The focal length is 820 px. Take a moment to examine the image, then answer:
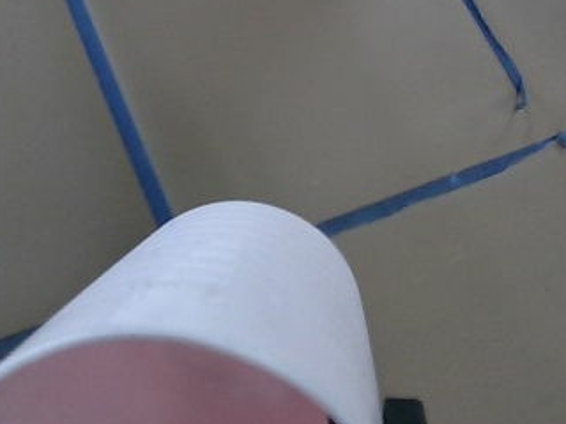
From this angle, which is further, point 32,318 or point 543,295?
point 543,295

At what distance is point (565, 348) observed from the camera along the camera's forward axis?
0.446 meters

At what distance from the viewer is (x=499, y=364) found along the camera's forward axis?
1.419ft

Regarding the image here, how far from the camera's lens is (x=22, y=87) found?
431 millimetres

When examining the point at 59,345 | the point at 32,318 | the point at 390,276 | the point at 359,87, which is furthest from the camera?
the point at 359,87

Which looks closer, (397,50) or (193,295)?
(193,295)

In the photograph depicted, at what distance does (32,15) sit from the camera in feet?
1.476

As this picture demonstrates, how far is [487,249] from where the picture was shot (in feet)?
1.508

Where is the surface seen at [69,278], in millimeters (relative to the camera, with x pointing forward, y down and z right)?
(397, 31, -101)

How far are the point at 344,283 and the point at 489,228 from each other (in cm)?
30.6

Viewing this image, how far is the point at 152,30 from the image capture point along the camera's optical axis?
0.465 metres

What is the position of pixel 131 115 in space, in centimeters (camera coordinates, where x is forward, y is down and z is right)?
(44.0, -5.2, -8.1)

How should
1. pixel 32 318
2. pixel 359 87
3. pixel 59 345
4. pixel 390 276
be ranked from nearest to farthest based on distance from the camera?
1. pixel 59 345
2. pixel 32 318
3. pixel 390 276
4. pixel 359 87

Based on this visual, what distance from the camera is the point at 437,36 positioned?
51.7 cm

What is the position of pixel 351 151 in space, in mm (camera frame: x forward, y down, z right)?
(465, -35, 39)

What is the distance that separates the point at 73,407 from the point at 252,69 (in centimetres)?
32.8

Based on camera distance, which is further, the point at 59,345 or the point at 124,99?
the point at 124,99

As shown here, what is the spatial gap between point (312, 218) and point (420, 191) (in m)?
0.068

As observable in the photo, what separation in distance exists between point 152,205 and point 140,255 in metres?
0.261

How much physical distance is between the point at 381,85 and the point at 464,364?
17.1 centimetres

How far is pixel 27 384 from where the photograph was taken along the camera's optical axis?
0.507 ft

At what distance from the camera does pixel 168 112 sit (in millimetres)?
446

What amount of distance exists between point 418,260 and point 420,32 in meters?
0.157
